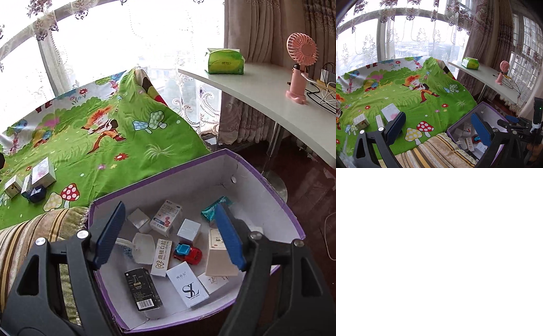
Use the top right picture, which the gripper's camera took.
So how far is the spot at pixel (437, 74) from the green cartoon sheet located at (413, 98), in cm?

22 centimeters.

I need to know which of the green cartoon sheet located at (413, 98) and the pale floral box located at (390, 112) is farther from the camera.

The green cartoon sheet.

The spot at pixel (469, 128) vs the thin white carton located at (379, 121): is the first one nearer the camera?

No.

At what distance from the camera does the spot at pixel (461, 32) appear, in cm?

75 centimeters.

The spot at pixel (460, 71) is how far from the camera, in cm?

103 centimeters.

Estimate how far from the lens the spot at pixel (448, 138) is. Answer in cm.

22 centimeters.

